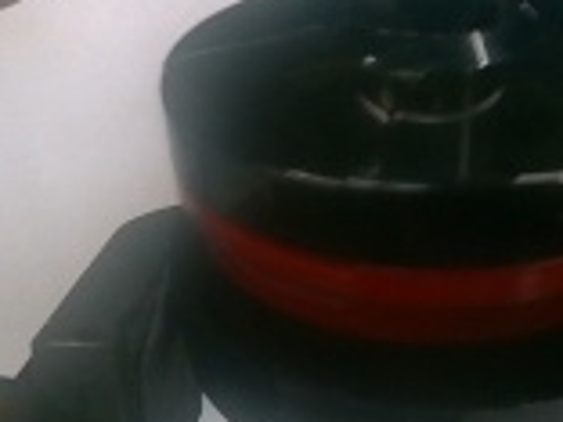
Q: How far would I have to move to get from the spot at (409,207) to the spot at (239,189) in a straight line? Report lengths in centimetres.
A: 1.6
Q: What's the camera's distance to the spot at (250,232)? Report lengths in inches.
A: 2.9
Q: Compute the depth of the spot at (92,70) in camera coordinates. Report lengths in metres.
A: 0.313
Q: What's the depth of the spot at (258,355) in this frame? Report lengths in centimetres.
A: 7.7
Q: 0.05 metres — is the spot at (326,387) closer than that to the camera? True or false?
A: False.
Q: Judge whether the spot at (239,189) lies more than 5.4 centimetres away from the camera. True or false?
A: True.
